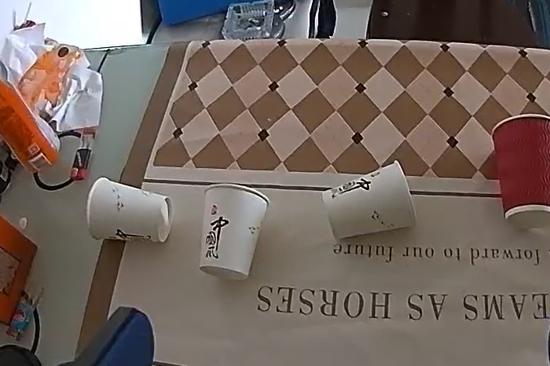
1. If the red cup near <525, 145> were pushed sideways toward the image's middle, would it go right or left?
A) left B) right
A) left
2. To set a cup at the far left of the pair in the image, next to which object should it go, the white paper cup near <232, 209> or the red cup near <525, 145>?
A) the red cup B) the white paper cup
B) the white paper cup
